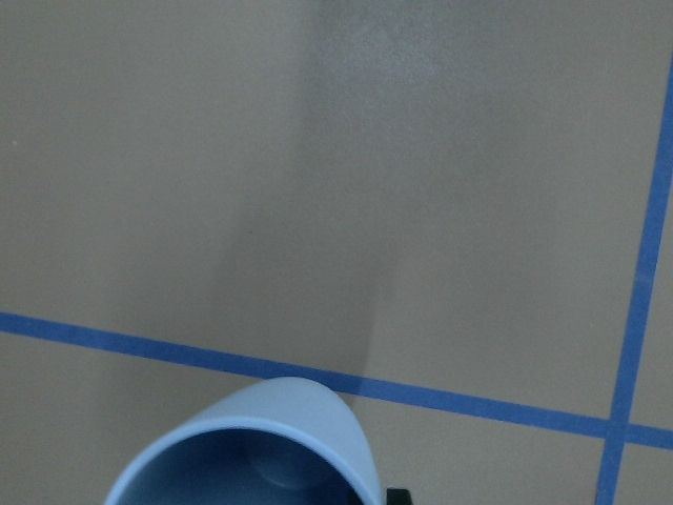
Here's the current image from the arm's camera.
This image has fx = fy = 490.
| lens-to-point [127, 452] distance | 276 mm |
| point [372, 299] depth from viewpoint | 272 mm |
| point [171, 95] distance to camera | 276 mm |
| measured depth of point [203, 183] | 275 mm |
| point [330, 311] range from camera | 273 mm |
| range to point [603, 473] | 268 mm |
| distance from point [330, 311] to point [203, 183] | 102 mm |
